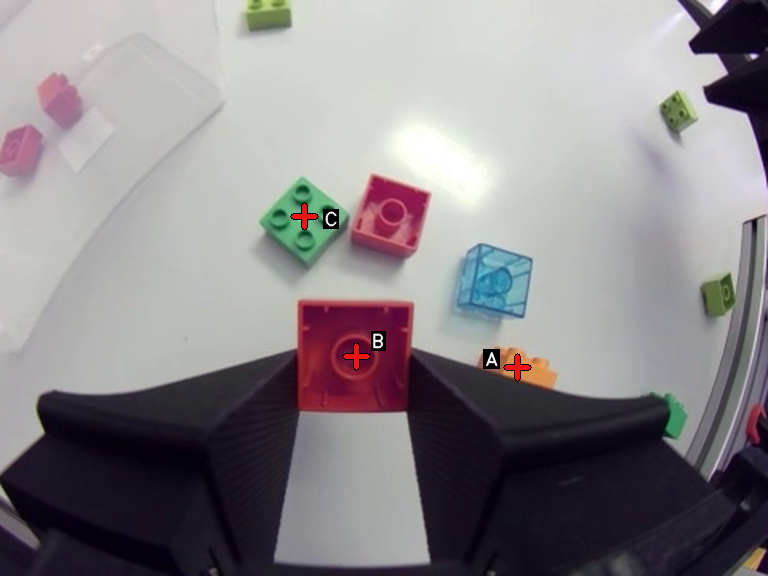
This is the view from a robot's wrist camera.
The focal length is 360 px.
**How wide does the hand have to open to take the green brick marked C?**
1.3 inches

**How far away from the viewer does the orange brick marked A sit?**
5.9 inches

